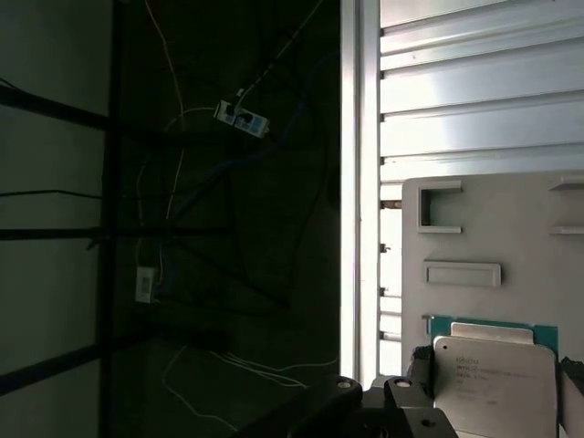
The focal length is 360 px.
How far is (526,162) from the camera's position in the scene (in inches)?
10.60

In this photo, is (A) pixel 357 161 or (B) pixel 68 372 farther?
(B) pixel 68 372

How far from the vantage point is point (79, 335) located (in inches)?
57.51

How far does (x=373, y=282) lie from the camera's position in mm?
307

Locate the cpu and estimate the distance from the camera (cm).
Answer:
[493, 388], 13.2 cm

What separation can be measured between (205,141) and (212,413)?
3.354 feet

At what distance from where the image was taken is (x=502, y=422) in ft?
0.425

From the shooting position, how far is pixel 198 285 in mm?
1378

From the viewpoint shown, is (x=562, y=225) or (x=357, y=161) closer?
(x=562, y=225)

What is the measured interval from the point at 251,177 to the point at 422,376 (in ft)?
3.893

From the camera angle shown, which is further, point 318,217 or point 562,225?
point 318,217

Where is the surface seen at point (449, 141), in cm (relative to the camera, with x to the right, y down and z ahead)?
(12.9, -6.8, 29.1)

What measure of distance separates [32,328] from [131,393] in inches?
18.80

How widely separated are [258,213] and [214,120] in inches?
15.90

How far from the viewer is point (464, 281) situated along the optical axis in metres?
0.278

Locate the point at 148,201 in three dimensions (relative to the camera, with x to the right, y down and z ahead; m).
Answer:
(-0.590, -0.103, 1.498)

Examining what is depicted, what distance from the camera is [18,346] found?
4.111 feet

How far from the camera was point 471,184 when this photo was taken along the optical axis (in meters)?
0.280
